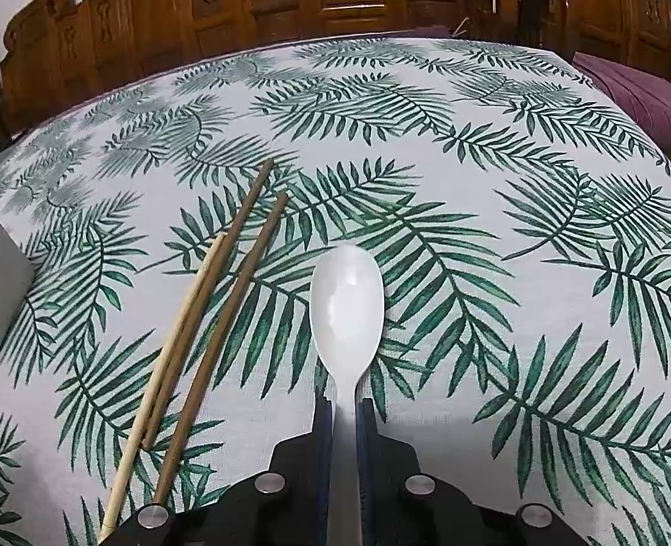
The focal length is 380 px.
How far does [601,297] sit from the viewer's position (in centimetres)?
15.6

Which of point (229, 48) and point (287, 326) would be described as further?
point (229, 48)

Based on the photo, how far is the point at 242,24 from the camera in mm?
1041

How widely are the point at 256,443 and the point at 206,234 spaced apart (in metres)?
0.139

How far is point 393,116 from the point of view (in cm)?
30.2

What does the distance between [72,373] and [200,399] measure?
0.090 metres

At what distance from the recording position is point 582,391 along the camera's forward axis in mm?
126

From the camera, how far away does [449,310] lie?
0.537 feet

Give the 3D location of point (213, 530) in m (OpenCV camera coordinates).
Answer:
(-0.024, 0.049, 0.058)

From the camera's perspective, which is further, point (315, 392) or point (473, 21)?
point (473, 21)

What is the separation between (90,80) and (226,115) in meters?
1.404

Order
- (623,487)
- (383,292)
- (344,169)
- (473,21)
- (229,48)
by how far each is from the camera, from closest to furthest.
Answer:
(623,487) → (383,292) → (344,169) → (473,21) → (229,48)

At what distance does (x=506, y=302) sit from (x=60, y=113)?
6.274 ft

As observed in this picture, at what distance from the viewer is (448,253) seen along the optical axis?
0.187 metres

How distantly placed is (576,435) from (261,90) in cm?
43.6

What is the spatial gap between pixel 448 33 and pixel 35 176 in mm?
1073

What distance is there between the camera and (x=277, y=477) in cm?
7.6

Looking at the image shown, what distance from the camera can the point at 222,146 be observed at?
30.6 cm

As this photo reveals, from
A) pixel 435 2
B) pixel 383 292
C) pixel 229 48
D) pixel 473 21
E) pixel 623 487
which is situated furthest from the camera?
pixel 229 48

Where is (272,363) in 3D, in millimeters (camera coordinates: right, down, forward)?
(-27, 38, 158)

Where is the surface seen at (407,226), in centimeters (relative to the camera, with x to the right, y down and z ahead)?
(3.9, -2.6, 20.4)

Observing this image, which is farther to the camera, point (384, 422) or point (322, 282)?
point (322, 282)

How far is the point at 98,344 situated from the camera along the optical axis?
179mm
